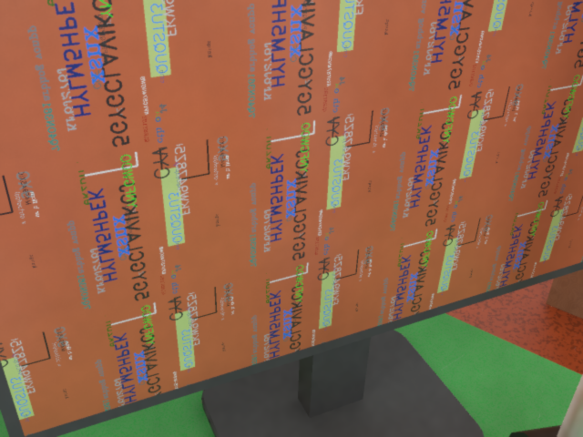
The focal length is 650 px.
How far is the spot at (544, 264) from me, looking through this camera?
59 cm.
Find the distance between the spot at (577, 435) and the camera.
35 cm.
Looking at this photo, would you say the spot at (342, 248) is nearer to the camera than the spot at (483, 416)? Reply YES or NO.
YES.
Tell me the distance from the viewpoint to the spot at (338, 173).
43 cm.
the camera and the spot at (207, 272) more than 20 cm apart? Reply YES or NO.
YES.
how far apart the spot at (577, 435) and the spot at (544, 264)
26 cm.
